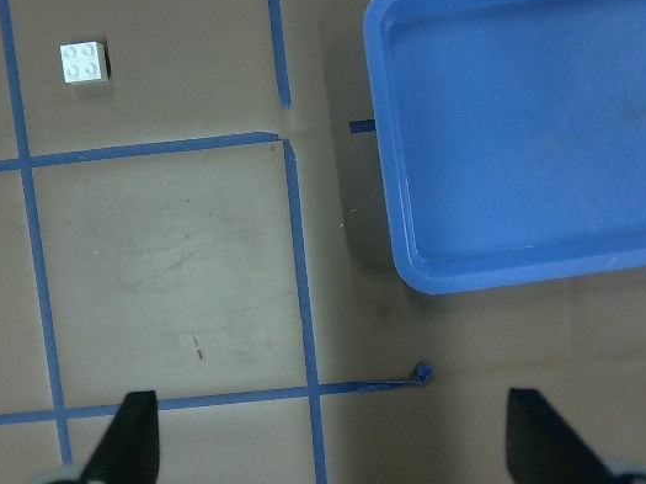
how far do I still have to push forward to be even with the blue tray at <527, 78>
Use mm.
364 mm.

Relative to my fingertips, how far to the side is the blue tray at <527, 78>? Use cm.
Right 19.5 cm.

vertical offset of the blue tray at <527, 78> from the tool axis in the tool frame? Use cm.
Up 11.7 cm.

